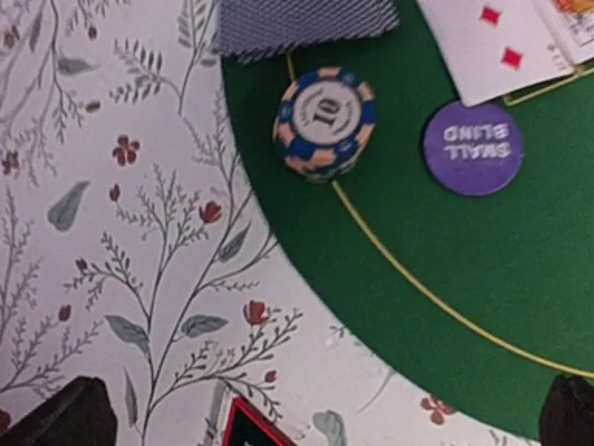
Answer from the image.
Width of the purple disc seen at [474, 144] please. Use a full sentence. The purple disc seen at [474, 144] measures 4.7 cm across.
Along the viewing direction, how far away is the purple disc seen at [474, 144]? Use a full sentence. The camera is separated from the purple disc seen at [474, 144] by 23.9 cm.
